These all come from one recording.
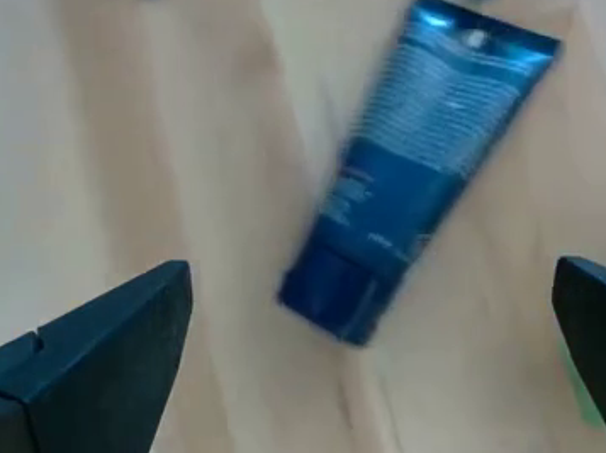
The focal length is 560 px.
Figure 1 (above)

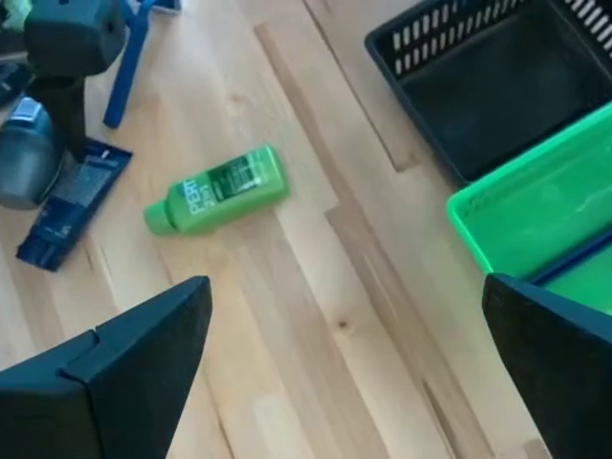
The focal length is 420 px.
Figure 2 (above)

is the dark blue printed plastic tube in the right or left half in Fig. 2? left
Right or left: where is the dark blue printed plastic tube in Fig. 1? right
